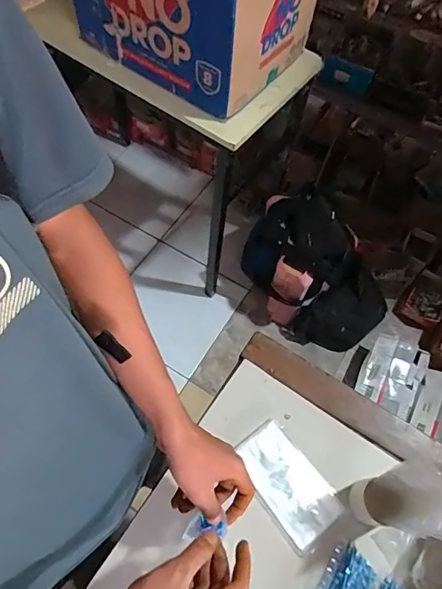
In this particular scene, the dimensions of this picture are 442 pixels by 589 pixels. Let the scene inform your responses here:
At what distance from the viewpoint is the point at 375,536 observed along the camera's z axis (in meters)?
0.591

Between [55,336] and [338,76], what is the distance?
1.452 meters

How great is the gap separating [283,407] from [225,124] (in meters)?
0.617

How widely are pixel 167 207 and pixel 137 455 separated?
1.356 meters

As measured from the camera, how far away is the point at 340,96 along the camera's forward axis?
1.528 meters

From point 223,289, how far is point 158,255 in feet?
0.916

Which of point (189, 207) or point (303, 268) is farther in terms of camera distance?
point (189, 207)

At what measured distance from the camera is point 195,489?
1.546 feet

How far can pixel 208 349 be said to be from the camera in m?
1.527

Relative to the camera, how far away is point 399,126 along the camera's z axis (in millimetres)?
1478

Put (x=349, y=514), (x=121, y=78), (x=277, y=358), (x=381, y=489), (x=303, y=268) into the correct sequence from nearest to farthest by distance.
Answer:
(x=381, y=489) → (x=349, y=514) → (x=277, y=358) → (x=121, y=78) → (x=303, y=268)

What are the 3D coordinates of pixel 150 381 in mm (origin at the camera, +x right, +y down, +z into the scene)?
(-74, 91, 458)

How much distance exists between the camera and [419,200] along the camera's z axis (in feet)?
5.328

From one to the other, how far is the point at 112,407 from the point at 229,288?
1.233 metres

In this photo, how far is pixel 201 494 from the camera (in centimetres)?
47.1

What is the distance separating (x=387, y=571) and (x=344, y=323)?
98.8 cm

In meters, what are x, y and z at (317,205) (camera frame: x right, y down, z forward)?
(0.302, -0.279, 1.365)

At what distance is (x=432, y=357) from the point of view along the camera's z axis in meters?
1.454

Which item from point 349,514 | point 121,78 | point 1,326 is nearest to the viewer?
point 1,326

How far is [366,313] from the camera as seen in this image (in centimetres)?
149.6

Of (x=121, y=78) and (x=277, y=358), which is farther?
(x=121, y=78)

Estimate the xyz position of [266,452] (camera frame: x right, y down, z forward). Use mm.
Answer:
(65, 227, 627)

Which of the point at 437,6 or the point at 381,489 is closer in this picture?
the point at 381,489
